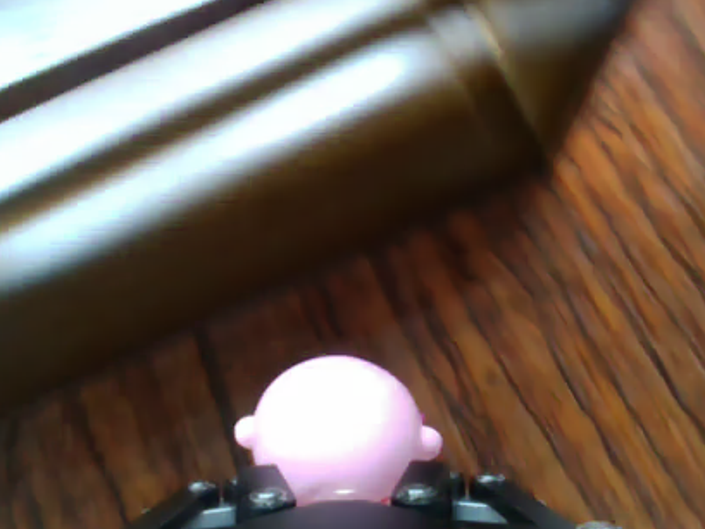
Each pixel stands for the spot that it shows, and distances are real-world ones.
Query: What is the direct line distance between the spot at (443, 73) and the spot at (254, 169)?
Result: Roughly 11.6 cm
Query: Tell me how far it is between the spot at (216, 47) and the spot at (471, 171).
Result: Roughly 16.0 cm
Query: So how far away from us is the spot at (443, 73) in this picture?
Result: Roughly 42.5 cm
